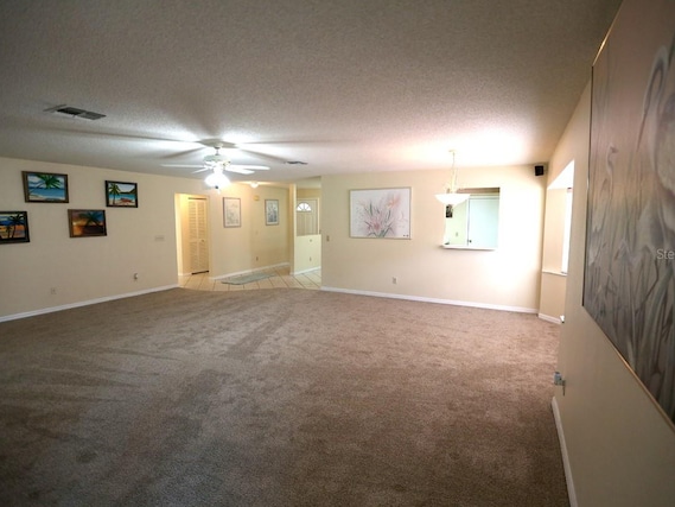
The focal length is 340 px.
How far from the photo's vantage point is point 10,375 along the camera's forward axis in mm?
3379

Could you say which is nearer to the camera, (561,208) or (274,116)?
(274,116)

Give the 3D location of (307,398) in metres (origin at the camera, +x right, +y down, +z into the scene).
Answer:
(-0.26, 1.26, 2.99)

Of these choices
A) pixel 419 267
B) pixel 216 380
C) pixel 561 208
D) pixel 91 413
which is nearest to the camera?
pixel 91 413

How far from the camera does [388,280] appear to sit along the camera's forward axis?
6.81 metres

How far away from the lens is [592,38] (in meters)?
1.67

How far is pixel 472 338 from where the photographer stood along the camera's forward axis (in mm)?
4475

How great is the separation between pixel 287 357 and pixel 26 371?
262 centimetres

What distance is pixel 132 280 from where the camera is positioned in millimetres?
6824

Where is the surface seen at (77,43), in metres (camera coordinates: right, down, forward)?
(-1.34, -1.08, 1.77)

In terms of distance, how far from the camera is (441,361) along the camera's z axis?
3.77m

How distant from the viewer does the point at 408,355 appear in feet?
12.9

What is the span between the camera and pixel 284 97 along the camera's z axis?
2.53 metres

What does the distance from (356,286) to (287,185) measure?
447 centimetres

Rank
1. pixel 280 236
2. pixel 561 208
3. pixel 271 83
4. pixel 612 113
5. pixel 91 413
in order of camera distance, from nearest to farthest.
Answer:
pixel 612 113, pixel 271 83, pixel 91 413, pixel 561 208, pixel 280 236

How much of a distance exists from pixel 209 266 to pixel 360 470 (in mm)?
7334

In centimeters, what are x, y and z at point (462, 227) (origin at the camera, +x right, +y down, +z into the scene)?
(227, -47, 625)

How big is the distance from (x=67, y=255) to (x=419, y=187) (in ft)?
20.5

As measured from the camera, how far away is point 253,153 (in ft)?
15.3

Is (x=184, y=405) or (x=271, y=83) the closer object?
(x=271, y=83)

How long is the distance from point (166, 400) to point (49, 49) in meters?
2.61

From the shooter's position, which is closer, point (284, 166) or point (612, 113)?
point (612, 113)

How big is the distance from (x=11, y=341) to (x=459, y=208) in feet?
22.5
